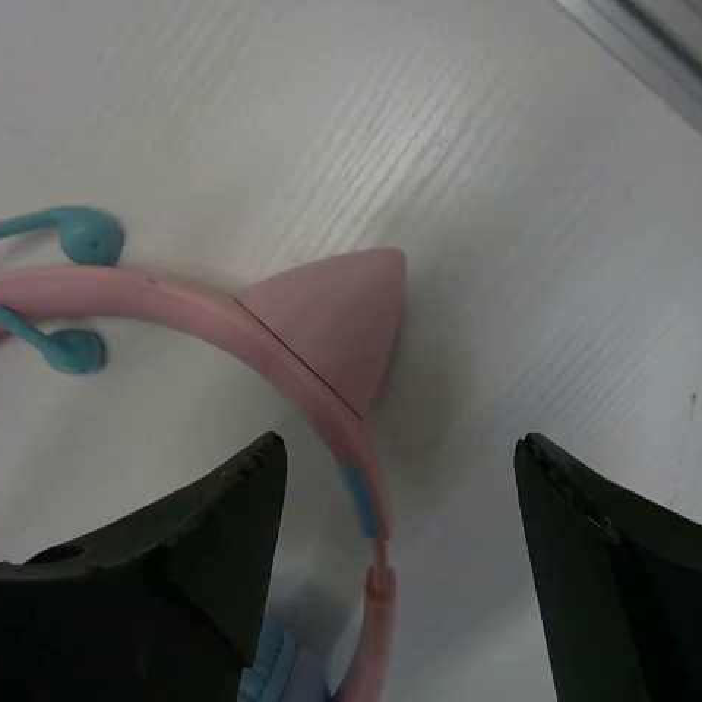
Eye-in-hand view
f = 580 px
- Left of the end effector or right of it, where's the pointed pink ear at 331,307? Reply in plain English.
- Looks like left.
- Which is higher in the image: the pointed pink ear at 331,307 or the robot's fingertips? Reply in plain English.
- In the image, the pointed pink ear at 331,307 appears higher than the robot's fingertips.
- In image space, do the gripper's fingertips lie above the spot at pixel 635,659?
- Yes.
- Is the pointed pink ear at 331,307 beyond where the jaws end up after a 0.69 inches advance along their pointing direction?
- Yes
